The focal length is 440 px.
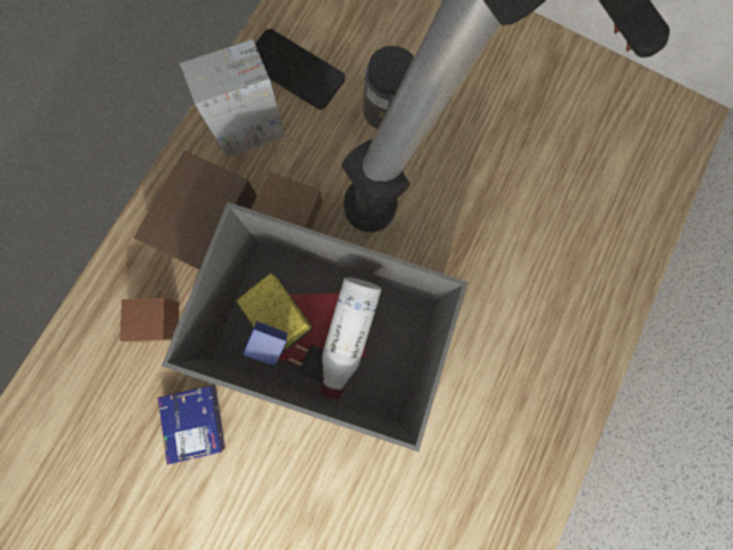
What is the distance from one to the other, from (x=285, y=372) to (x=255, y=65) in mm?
425

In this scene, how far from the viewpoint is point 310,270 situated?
2.215 feet

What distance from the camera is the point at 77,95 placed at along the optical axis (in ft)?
4.584

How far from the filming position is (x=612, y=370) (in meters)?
0.676

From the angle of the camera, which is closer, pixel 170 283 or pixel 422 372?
pixel 422 372

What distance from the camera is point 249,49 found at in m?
0.565

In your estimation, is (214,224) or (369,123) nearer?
(214,224)

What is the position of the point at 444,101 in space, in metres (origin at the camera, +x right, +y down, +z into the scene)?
(0.073, -0.162, 0.405)

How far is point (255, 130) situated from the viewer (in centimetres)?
65.8

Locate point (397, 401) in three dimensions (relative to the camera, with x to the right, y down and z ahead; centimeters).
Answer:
(4.7, 18.9, 64.9)

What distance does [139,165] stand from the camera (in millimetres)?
1369

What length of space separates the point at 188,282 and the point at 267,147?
249mm

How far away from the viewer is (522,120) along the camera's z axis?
74.0 cm

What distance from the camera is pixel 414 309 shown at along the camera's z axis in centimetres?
67.3

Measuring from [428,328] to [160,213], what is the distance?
41.6cm

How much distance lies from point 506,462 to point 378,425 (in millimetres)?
239

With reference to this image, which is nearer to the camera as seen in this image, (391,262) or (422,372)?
(391,262)
